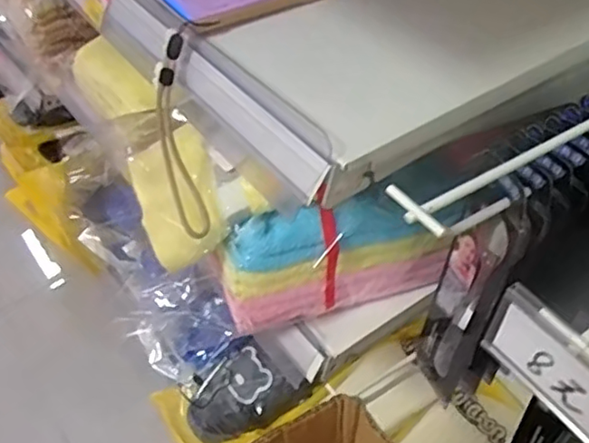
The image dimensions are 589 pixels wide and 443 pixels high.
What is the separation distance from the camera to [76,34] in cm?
79.7

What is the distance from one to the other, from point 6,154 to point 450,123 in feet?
4.013

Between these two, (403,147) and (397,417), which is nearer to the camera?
(403,147)

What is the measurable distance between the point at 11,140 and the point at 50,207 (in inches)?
10.27

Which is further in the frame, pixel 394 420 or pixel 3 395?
pixel 3 395

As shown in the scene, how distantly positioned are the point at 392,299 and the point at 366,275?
42 millimetres

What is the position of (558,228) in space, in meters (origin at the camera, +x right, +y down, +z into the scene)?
(0.179, 0.005, 0.421)

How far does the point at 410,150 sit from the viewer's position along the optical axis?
1.356 ft

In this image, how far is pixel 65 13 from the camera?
2.523ft

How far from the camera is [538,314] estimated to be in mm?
266

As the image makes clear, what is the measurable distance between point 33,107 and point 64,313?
1.455ft

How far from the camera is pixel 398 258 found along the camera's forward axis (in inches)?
21.62

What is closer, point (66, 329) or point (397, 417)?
point (397, 417)

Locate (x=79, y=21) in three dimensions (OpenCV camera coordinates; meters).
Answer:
(-0.272, -0.252, 0.786)

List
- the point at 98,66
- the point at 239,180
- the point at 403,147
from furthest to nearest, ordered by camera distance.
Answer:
1. the point at 98,66
2. the point at 239,180
3. the point at 403,147

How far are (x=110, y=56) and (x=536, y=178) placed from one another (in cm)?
47.5

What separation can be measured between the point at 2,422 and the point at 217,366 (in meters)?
0.698

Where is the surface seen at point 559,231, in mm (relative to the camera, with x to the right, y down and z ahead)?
(181, 7, 425)

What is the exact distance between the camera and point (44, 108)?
1.202 metres

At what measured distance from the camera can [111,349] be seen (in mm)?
1357

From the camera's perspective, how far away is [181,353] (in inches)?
38.11

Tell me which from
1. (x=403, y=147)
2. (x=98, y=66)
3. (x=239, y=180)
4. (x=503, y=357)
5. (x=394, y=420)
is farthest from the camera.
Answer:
(x=394, y=420)

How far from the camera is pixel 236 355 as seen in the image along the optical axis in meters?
0.916
